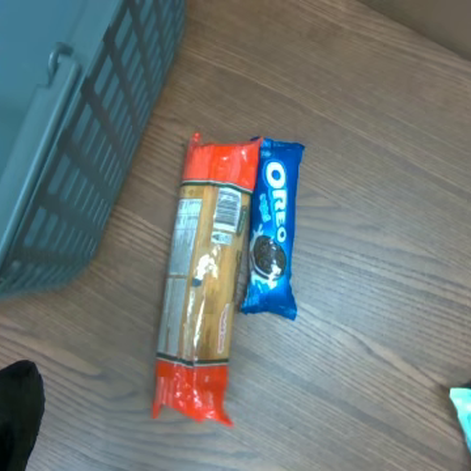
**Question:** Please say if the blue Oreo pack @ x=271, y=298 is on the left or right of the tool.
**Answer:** right

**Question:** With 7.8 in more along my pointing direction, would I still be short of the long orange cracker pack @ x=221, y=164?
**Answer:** yep

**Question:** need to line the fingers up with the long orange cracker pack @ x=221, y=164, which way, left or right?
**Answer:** left

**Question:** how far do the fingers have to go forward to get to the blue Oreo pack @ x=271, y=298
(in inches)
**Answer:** 11.7 in

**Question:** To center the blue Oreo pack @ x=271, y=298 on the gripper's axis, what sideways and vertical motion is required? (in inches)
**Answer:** right by 0.5 in and down by 7.1 in

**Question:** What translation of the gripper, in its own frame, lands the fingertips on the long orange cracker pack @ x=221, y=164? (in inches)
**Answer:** left by 1.6 in, down by 2.2 in and forward by 14.2 in

